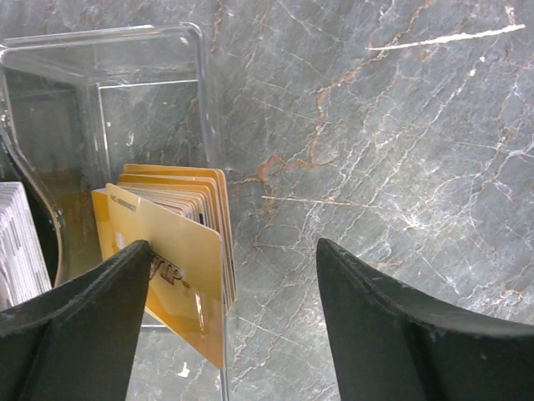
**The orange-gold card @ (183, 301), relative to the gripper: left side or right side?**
Left

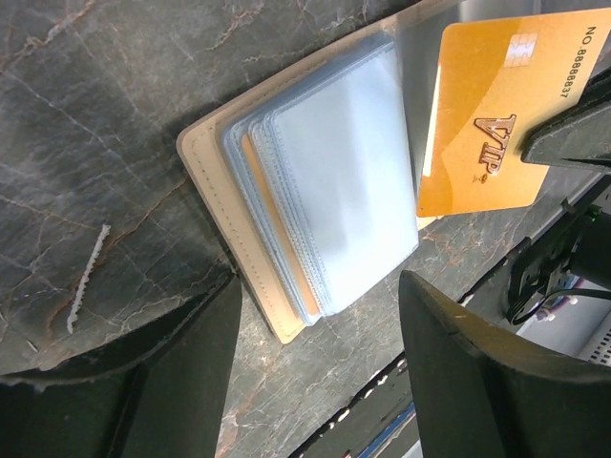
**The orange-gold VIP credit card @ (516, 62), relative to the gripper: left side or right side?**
Right

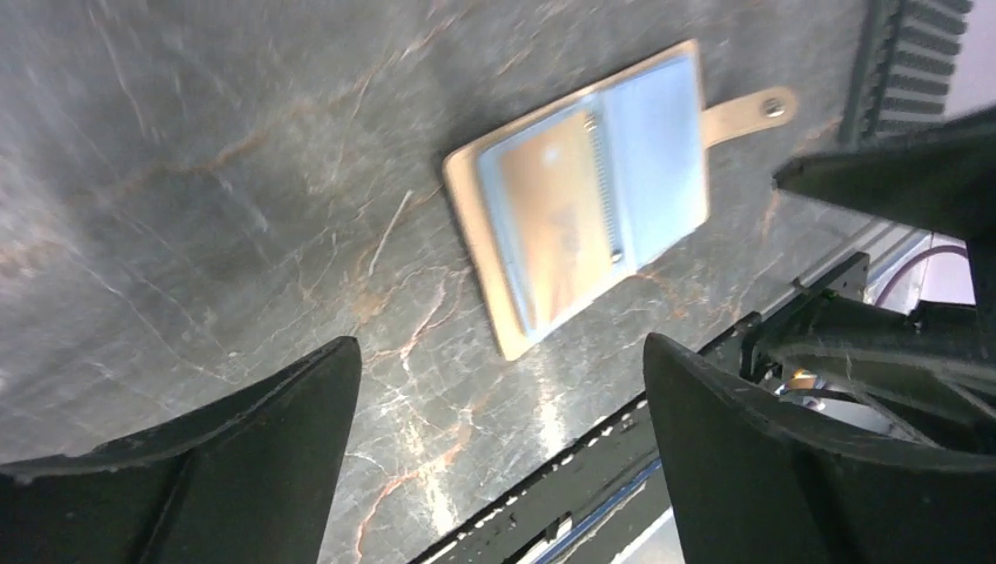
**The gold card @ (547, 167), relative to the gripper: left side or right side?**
Right

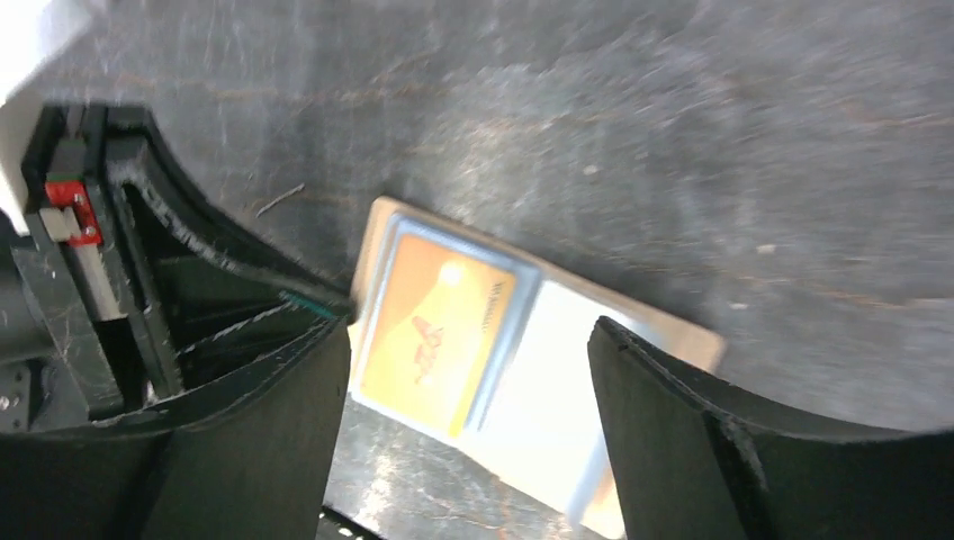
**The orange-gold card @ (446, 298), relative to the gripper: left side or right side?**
Left

